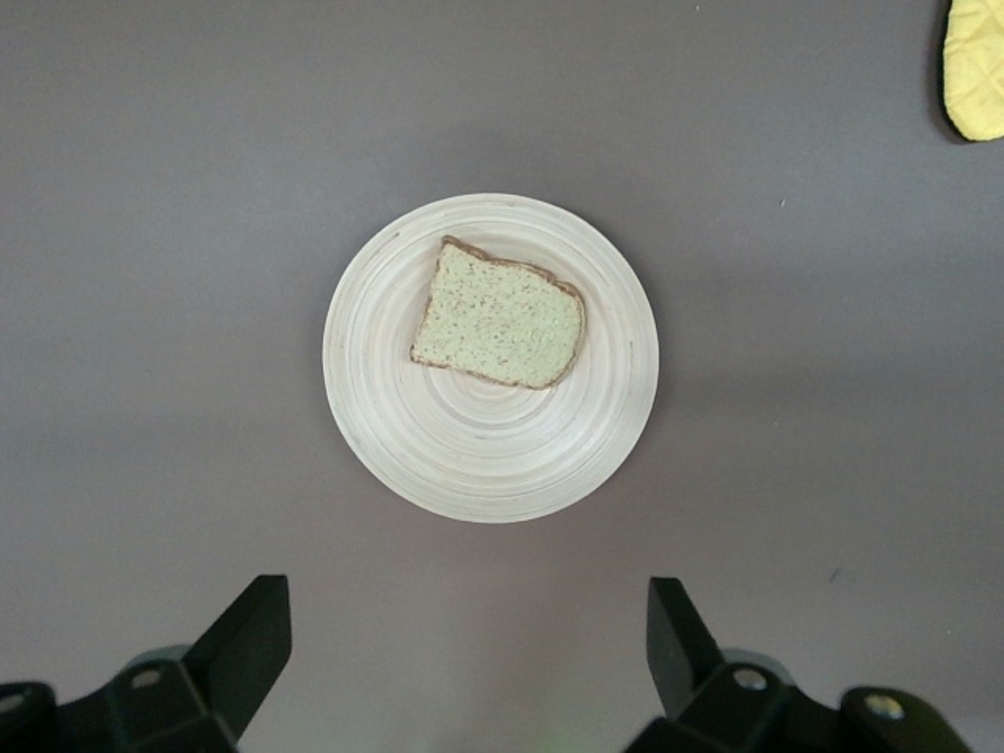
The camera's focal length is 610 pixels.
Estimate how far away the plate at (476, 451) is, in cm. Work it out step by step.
Actual size ≈ 30.0 cm
Edge pixels: (323, 358), (658, 358)
Size in the image = 658 - 323 = 335 px
Depth = focal length × actual size / size in the image = 610 × 30.0 / 335 = 54.6 cm
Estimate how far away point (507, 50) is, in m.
0.53
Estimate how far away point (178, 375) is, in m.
0.60
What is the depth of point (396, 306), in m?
0.55
